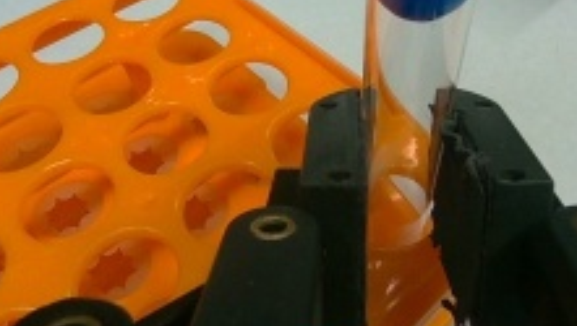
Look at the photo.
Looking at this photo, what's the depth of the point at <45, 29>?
15 cm
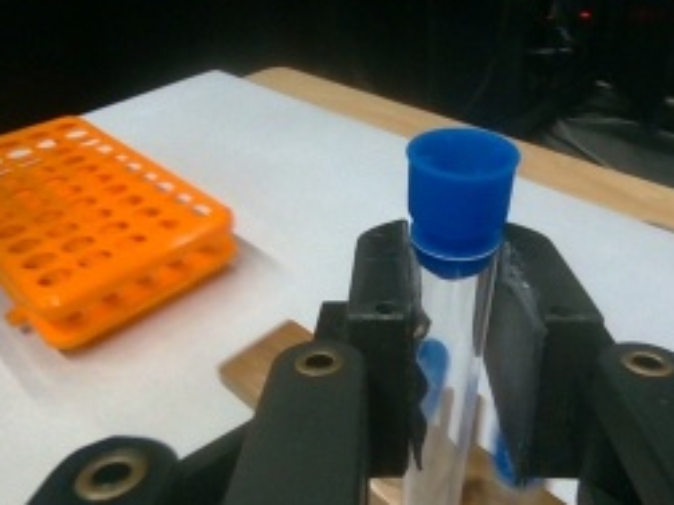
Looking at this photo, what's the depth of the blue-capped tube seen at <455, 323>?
8 cm
